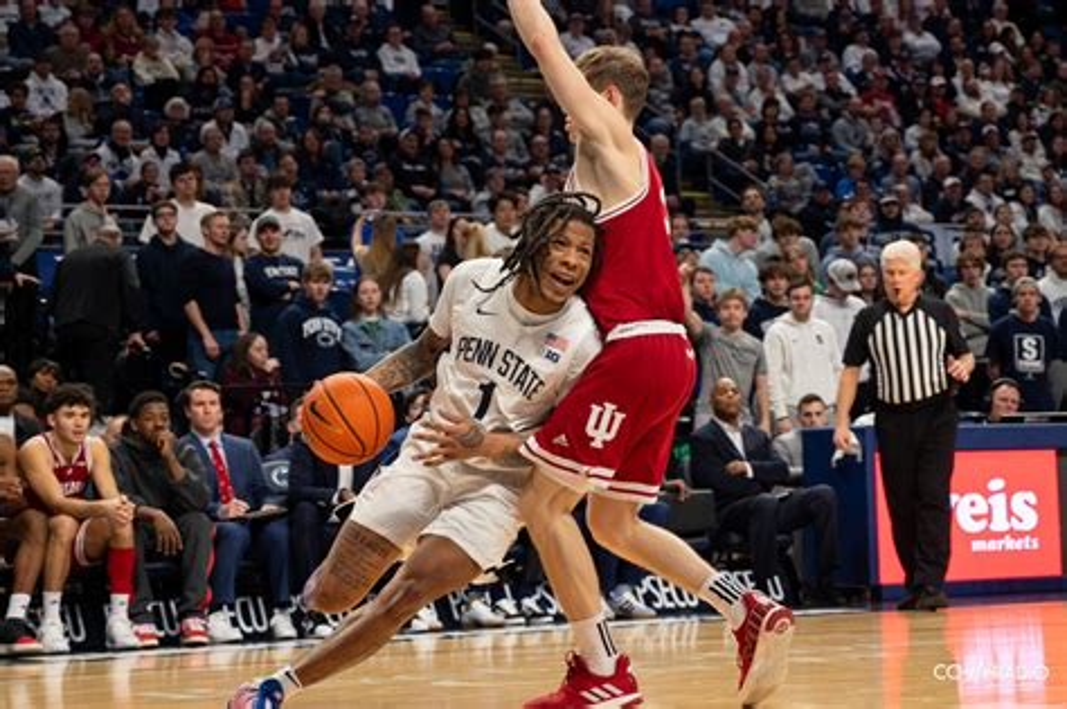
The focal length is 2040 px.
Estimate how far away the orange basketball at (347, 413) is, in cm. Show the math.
Endpoints: (299, 418), (395, 418)
Actual span ≈ 29.9 cm
Span in pixels = 395 - 299 = 96 px
Depth = focal length × actual span / span in pixels = 2040 × 29.9 / 96 = 635.4 cm
